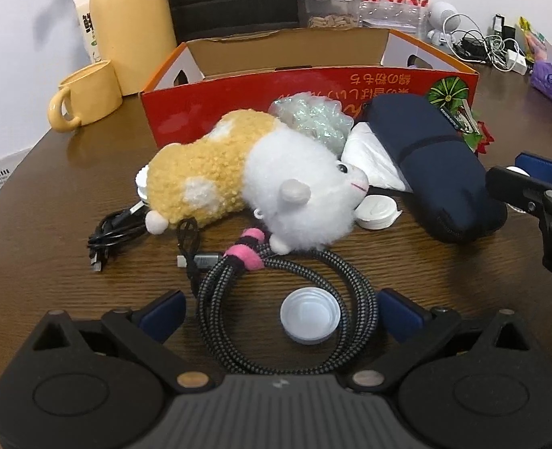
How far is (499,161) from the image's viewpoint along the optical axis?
0.781ft

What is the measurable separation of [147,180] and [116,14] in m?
0.371

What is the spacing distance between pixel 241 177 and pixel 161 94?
121 millimetres

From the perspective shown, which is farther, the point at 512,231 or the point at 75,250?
the point at 75,250

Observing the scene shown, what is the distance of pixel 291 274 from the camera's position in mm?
172

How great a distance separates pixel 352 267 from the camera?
0.160 meters

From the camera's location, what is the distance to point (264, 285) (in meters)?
0.168

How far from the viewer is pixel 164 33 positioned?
400 millimetres

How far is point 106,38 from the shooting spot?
14.00 inches

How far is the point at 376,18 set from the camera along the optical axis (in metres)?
0.522

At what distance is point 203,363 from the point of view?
13.8 cm

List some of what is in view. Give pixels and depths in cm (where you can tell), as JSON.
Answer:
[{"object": "plush toy", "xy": [260, 187], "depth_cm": 15.9}, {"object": "coiled braided cable", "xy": [214, 311]}, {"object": "white bottle cap", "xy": [310, 320], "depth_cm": 14.3}, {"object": "open red box", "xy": [230, 92], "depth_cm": 22.8}]

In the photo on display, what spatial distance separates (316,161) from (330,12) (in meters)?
0.496

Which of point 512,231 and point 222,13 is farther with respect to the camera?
point 222,13

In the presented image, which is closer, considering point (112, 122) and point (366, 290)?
point (366, 290)

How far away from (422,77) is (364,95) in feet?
0.198

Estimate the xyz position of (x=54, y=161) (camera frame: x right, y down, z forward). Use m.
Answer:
(-0.295, -0.081, 0.312)

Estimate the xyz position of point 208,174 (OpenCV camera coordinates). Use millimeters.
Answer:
(-39, -29, 169)
